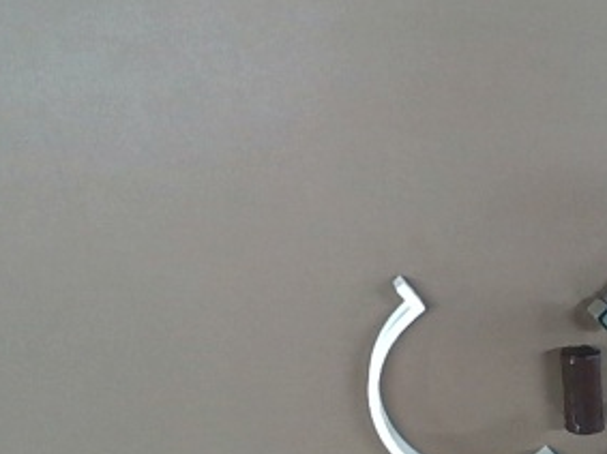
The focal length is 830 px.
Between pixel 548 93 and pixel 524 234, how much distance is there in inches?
4.10

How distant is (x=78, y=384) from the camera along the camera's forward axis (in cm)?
65.4

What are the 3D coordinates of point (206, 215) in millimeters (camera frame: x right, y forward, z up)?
(-69, 625, 8)

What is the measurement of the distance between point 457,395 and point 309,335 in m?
0.121

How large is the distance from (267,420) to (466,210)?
0.726ft

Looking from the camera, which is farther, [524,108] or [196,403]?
[196,403]

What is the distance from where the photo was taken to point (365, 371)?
62.8 centimetres

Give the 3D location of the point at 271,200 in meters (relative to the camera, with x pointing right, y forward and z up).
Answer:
(-0.022, 0.618, 0.020)

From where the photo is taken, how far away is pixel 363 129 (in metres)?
0.603

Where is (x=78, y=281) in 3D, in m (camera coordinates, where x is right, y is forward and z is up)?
(-0.166, 0.642, -0.041)

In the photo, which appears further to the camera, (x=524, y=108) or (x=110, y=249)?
(x=110, y=249)

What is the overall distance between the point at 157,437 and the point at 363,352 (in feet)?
0.569

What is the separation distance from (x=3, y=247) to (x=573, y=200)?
16.72 inches

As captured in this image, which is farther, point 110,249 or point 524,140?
point 110,249

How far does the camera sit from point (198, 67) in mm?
611

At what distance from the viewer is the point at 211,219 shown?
625mm

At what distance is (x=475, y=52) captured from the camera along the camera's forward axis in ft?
1.927

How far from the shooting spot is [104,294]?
642 millimetres

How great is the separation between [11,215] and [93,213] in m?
0.061

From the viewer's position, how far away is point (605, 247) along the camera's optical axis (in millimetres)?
596

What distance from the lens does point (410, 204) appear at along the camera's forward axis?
0.607 m
